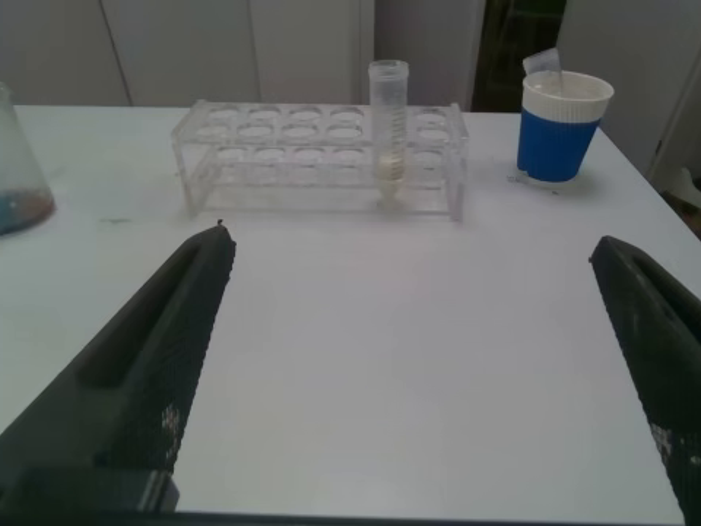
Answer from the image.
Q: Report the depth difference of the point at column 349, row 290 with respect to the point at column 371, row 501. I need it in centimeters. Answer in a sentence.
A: The gap is 11.8 cm.
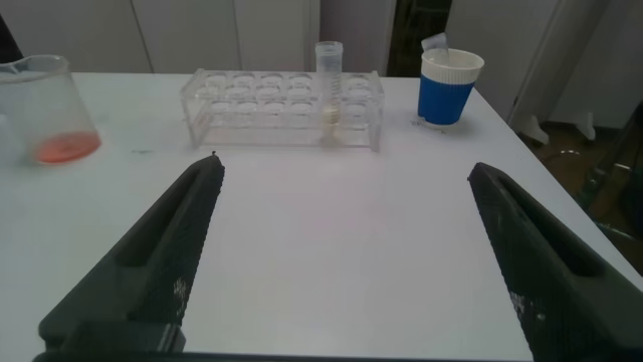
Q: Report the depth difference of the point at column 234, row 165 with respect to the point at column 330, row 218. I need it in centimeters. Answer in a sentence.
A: The gap is 6.4 cm.
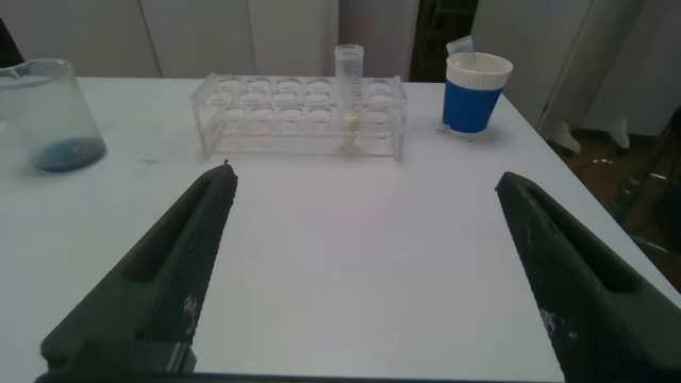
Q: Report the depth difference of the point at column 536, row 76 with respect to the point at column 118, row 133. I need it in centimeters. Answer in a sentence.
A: The gap is 100.2 cm.
